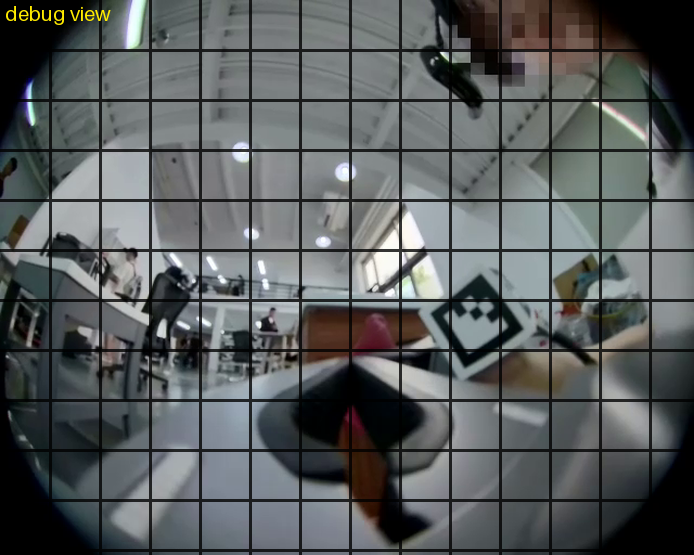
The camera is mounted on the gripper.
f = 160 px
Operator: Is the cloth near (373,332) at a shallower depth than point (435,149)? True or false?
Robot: true
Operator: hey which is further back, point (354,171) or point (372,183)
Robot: point (372,183)
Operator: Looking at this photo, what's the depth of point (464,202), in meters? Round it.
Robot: around 2.1 meters
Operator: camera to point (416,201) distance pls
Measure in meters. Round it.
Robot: around 3.6 meters
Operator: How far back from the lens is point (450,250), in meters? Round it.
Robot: around 2.7 meters
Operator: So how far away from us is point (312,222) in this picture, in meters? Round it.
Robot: around 6.4 meters
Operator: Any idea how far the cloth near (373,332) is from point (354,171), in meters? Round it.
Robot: around 4.8 meters
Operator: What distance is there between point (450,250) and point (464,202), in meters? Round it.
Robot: around 0.9 meters
